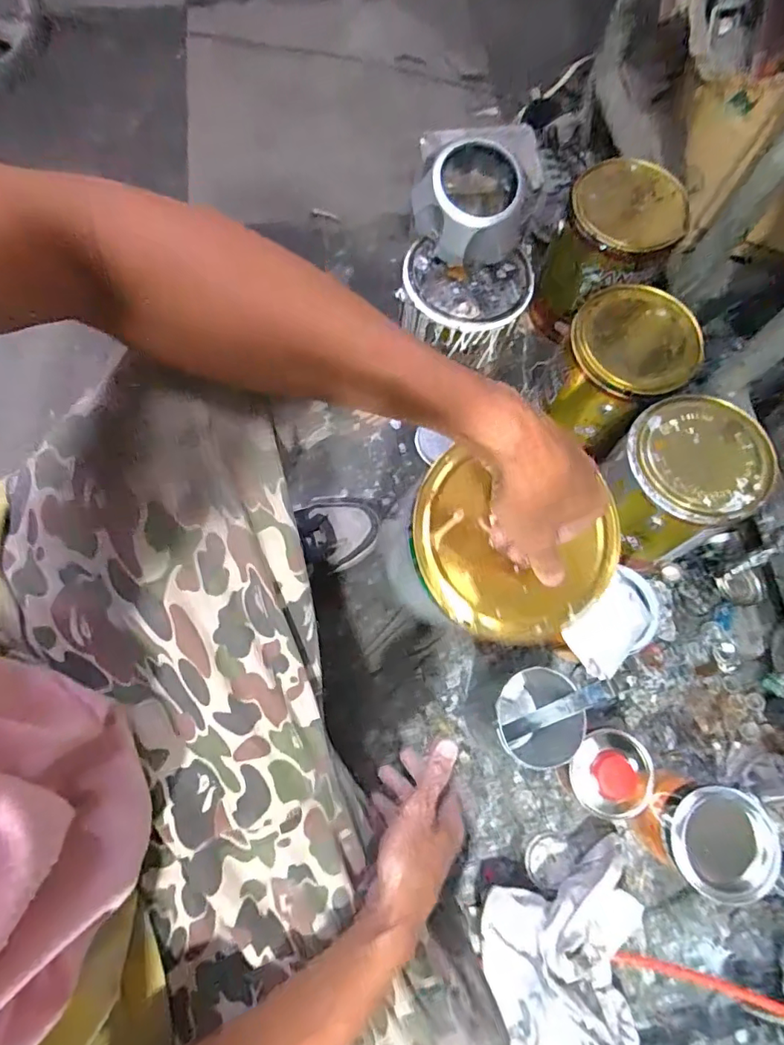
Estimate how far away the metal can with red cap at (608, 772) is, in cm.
66.0
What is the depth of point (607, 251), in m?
0.719
